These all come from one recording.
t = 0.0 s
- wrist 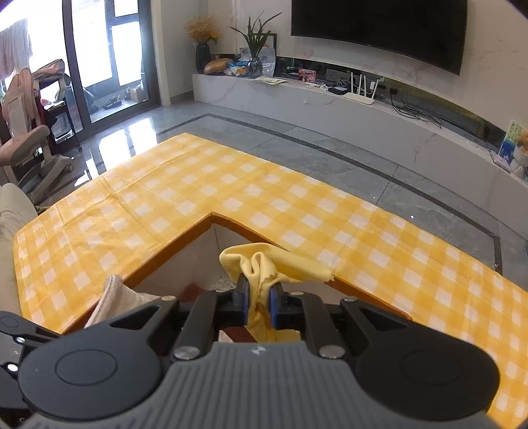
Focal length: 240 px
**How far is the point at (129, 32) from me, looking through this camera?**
1.69 meters

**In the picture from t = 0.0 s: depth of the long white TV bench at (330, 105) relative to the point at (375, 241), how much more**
1.09 meters

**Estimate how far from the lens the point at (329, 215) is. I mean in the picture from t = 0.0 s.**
0.42 meters

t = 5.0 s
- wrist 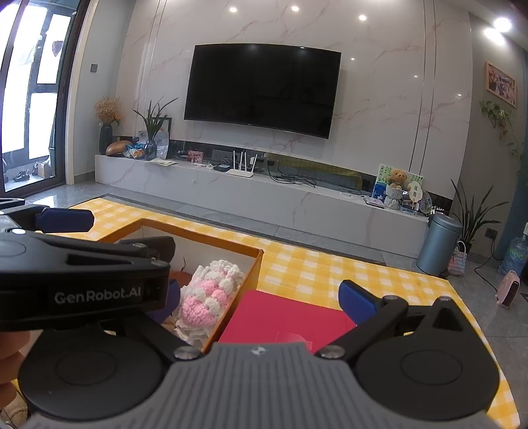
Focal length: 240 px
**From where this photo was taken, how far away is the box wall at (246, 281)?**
0.28 meters

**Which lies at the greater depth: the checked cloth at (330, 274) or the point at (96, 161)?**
the point at (96, 161)

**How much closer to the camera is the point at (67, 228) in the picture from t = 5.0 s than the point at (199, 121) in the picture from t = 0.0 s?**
1.69 meters

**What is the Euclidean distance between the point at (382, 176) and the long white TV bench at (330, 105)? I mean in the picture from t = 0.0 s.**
0.59 meters

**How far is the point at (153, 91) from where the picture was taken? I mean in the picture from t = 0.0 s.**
2.13 meters

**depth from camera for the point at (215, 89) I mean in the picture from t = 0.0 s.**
2.01 meters

